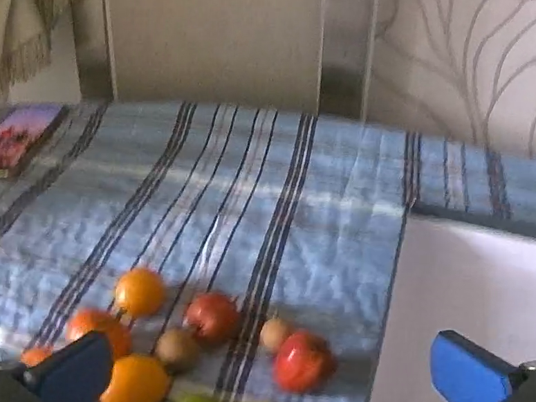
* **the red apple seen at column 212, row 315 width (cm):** 3.0
